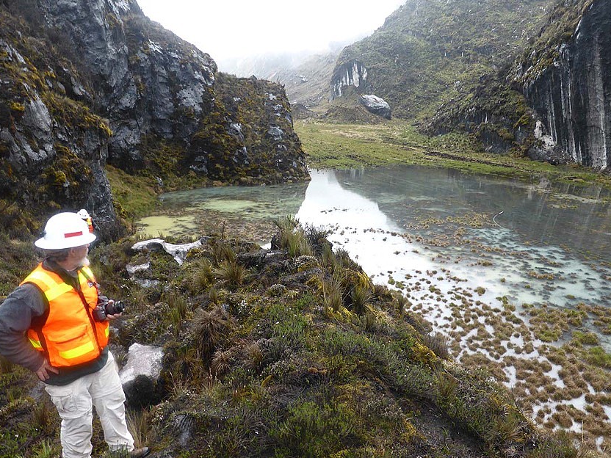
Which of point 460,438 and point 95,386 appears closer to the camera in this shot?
point 95,386

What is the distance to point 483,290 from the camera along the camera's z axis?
1241 cm

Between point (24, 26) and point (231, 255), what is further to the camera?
point (24, 26)

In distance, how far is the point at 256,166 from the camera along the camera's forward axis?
3660 centimetres

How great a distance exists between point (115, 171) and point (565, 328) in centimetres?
3215

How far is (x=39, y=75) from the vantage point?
15305 mm

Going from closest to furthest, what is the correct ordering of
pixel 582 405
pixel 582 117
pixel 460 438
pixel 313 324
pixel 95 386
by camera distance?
1. pixel 95 386
2. pixel 460 438
3. pixel 313 324
4. pixel 582 405
5. pixel 582 117

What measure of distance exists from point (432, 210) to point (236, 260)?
20636 mm

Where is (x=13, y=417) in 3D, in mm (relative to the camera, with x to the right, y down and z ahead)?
(-3290, 2126, 3643)

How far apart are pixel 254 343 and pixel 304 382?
110 cm

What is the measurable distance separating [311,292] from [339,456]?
12.0 feet

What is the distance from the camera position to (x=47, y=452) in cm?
302

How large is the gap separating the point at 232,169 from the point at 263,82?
1665 cm

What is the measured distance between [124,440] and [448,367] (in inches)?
205

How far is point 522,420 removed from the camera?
478 cm

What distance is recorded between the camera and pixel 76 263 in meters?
2.86

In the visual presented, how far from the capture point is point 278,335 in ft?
15.7

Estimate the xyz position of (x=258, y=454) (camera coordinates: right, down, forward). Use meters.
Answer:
(-0.44, 2.13, 2.99)

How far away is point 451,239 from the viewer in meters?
18.4

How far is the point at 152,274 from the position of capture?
28.0 ft

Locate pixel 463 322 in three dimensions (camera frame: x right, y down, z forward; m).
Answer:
(5.21, 3.09, 10.36)

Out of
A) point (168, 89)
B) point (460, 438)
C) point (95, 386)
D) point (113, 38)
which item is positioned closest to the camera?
point (95, 386)

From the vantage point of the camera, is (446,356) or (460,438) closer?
(460,438)
